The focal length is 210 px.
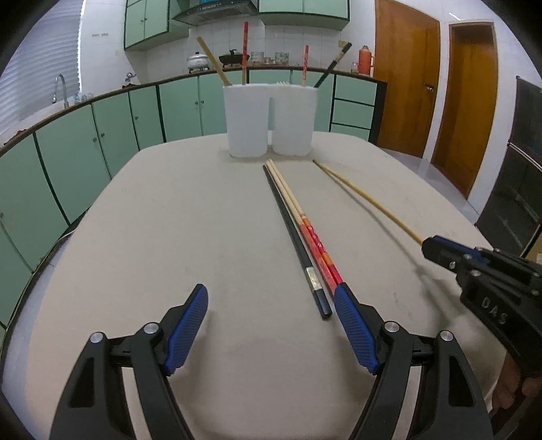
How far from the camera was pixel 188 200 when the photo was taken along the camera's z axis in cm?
23.2

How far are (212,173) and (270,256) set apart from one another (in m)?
0.17

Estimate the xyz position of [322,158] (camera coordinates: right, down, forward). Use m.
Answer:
(0.089, -0.123, 0.336)

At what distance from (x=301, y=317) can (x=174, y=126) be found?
220.3 cm

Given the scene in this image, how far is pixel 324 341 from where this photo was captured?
114 mm

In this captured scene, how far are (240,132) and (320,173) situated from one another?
0.14 m

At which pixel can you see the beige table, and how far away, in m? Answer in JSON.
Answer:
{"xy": [169, 237], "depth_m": 0.184}

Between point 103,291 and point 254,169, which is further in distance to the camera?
point 254,169

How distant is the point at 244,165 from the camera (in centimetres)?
30.5

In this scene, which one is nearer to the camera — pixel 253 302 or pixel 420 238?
pixel 253 302

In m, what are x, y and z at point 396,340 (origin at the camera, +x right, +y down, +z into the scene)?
(0.048, 0.043, 0.062)

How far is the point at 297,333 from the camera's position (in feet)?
0.39

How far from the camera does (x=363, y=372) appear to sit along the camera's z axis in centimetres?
9.6

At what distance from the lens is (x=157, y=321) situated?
4.68 inches

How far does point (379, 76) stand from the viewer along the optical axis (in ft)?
5.13

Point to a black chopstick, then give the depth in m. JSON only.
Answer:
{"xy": [294, 237], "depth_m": 0.182}

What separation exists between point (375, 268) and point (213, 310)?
13.2 cm

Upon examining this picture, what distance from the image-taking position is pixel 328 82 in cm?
134.7

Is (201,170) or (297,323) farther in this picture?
(201,170)

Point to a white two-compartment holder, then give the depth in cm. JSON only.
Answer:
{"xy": [248, 121], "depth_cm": 28.7}
